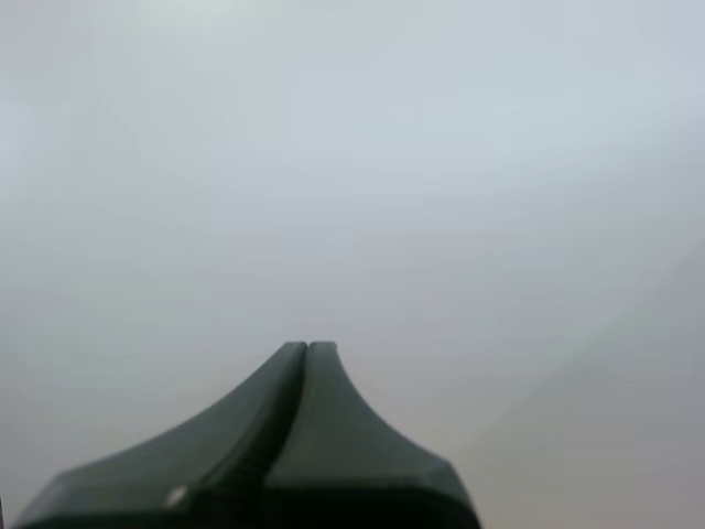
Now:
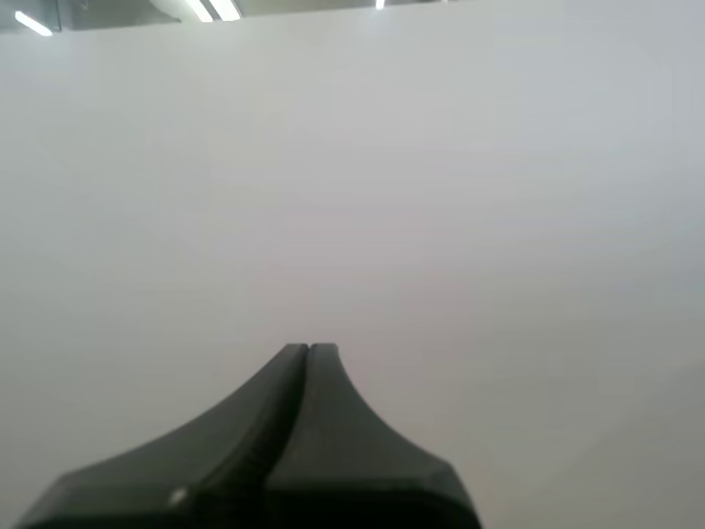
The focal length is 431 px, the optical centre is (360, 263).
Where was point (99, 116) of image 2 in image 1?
[121, 71]
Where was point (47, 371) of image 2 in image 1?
[57, 309]
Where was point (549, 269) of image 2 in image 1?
[533, 212]
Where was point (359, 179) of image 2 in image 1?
[355, 127]
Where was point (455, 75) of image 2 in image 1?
[442, 35]
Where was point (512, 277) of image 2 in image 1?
[499, 219]
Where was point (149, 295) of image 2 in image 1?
[157, 236]
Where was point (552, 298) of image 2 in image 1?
[537, 239]
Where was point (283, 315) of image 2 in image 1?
[283, 255]
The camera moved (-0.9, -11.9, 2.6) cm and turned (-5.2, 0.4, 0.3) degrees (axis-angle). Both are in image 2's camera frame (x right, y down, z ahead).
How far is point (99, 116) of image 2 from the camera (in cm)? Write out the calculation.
In image 1: (121, 71)
Lens distortion: small
Without the rotation = (121, 71) rotated by (5.2, -0.4, -0.3) degrees = (105, 22)
Parallax in y = 22 - 116 = -94 px
Pixels from centre = 22 - 263 = -241 px
Depth = (focal length × move down - pixels from centre × move ahead) / parallax = (431 × (-11.9) - (-241) × 2.6) / (-94) = (-5128.9 - (-626.6)) / (-94) = -4502.3 / (-94) = 47.9 cm
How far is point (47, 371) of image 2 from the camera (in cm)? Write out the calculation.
In image 1: (57, 309)
Lens distortion: small
Without the rotation = (57, 309) rotated by (5.2, -0.4, -0.3) degrees = (54, 271)
Parallax in y = 271 - 371 = -100 px
Pixels from centre = 271 - 263 = 8 px
Depth = (focal length × move down - pixels from centre × move ahead) / parallax = (431 × (-11.9) - 8 × 2.6) / (-100) = (-5128.9 - 20.8) / (-100) = -5149.7 / (-100) = 51.5 cm
